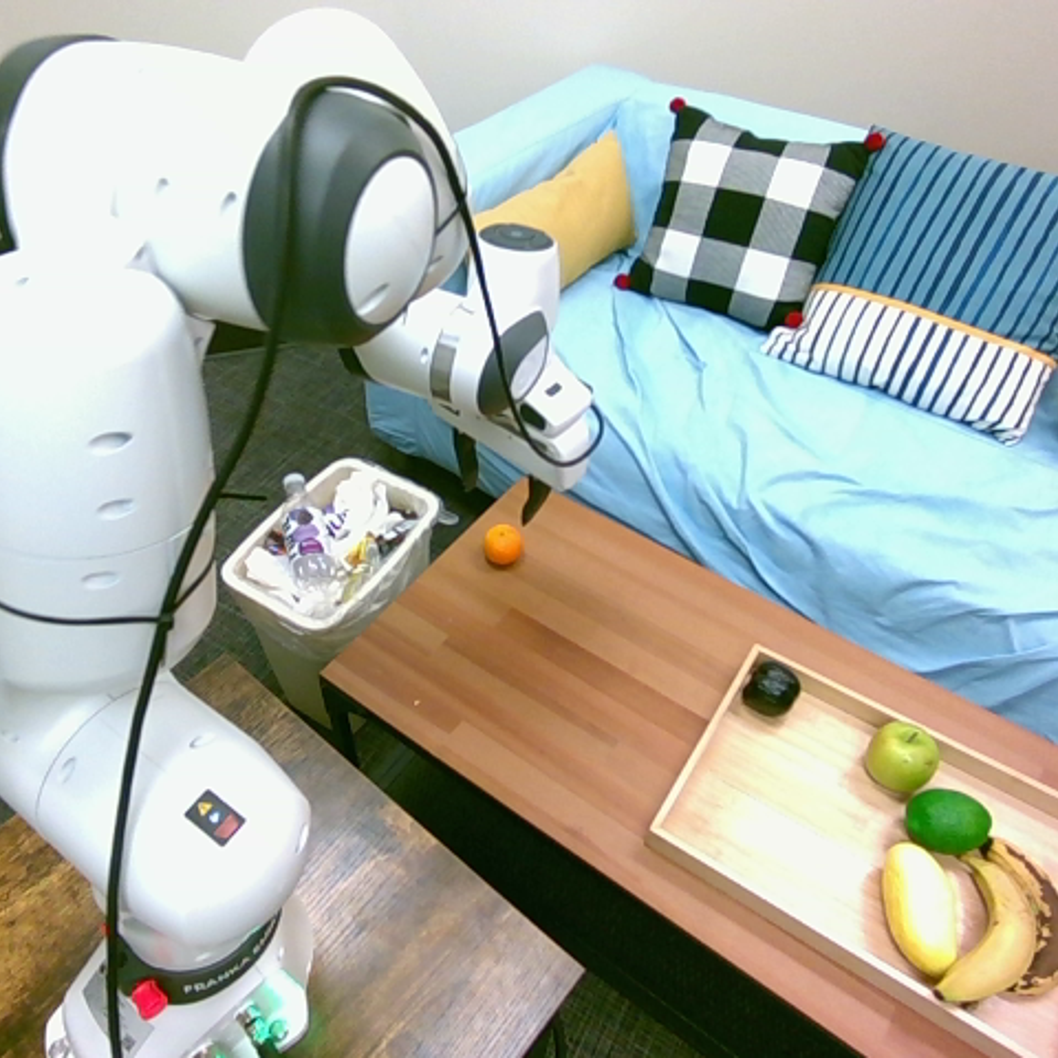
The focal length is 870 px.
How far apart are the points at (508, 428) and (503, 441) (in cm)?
2.1
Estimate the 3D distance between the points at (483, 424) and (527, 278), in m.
0.217
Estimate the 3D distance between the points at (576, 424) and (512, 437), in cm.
7.8
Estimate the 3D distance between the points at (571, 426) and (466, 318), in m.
0.188
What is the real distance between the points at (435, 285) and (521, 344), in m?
0.194
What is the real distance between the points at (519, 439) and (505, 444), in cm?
2.5
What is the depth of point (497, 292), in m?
0.786
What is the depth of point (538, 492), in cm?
99.4
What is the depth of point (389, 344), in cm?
79.8
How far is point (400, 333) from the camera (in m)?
0.792
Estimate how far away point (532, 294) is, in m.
0.804
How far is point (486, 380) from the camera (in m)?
0.771
